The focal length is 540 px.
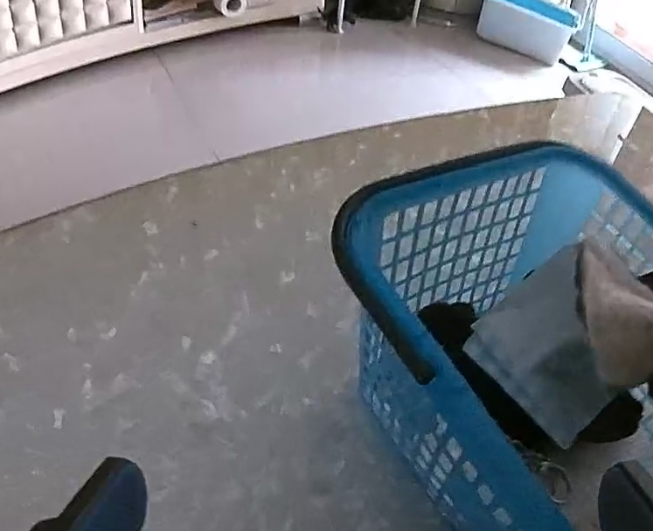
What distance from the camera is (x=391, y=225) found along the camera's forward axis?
0.250m

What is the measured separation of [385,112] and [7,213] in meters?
0.931

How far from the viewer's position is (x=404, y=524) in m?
0.261

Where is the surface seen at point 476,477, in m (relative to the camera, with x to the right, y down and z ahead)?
(0.056, 0.080, 0.186)

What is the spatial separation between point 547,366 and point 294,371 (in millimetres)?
163

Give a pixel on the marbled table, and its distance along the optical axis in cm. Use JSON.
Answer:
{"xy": [98, 374], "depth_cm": 30.8}

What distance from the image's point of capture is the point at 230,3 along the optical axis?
4.678ft

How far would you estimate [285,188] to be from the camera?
0.437 meters

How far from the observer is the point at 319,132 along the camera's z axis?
1.238 metres

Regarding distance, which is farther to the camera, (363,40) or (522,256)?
(363,40)

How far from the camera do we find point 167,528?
0.250 m

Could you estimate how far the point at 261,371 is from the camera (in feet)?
1.054

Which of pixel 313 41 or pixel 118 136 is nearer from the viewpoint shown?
pixel 118 136

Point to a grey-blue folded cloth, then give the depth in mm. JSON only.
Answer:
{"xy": [535, 347], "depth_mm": 211}

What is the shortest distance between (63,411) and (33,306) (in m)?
0.089

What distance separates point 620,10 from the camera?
5.377 feet

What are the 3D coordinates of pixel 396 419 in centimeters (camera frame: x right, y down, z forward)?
(3.5, 7.8, 26.4)

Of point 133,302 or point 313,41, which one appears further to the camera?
point 313,41

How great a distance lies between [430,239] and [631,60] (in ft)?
6.230

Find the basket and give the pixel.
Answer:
(448, 434)
